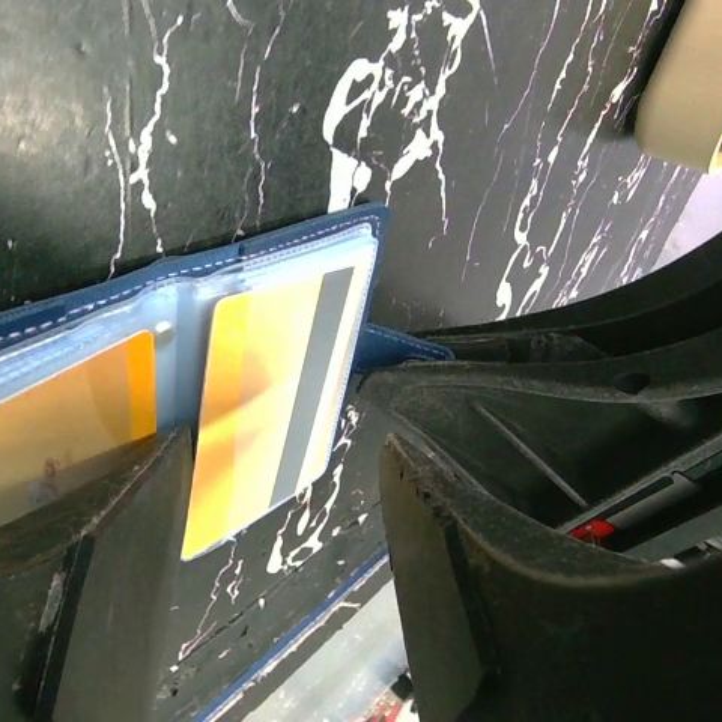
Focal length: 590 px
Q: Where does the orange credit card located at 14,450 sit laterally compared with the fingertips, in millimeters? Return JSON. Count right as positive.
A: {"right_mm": -47}
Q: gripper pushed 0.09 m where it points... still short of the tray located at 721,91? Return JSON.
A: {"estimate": true}
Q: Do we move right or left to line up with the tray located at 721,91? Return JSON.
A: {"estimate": "right"}
